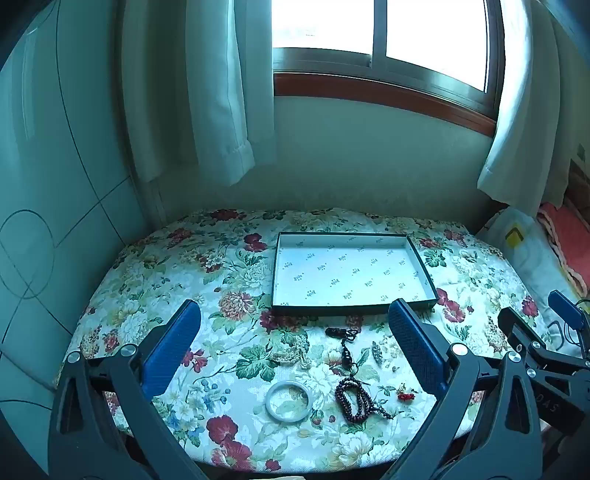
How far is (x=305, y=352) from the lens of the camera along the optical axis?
13.38 inches

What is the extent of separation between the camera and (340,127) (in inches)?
23.84

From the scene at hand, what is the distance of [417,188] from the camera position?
0.707 meters

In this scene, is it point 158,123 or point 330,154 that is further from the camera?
point 330,154

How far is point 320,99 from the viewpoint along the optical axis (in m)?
0.557

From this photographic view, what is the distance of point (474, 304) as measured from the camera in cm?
39.1

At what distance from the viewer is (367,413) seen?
24.6 cm

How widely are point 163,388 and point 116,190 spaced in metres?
0.746

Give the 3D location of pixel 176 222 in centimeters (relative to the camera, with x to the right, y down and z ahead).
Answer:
(-37.9, -5.2, 65.9)

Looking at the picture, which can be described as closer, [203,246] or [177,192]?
[203,246]

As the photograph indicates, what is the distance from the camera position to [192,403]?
25.4 cm

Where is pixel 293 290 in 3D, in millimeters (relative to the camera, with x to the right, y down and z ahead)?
(-3, 103, 444)

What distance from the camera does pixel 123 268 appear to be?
1.532 ft

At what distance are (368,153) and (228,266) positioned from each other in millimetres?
524

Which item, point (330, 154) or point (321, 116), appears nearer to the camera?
point (321, 116)

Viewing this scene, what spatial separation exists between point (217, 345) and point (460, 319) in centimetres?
48.5

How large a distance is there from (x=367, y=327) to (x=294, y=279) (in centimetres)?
17.9

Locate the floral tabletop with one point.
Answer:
(155, 281)
